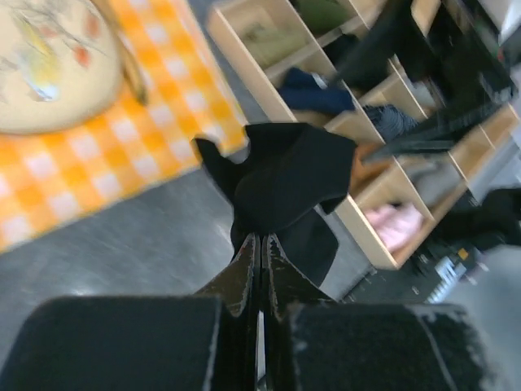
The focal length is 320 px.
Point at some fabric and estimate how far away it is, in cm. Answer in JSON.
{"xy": [59, 177], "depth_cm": 35.8}
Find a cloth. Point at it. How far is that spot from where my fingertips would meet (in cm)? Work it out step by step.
Where the fingertips would meet: at (261, 236), depth ≈ 14.9 cm
Cloth: at (391, 122), depth ≈ 48.4 cm
Ahead = object depth - fingertip depth = 48.4 - 14.9 = 33.5 cm
Right of the fingertips ≈ 19.5 cm
Down from the fingertips ≈ -13.2 cm
Total distance = √(ahead² + right² + down²) = √(33.5² + 19.5² + (-13.2)²) = 40.9 cm
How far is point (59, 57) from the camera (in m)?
0.370
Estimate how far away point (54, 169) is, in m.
0.358
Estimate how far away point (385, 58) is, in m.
0.309
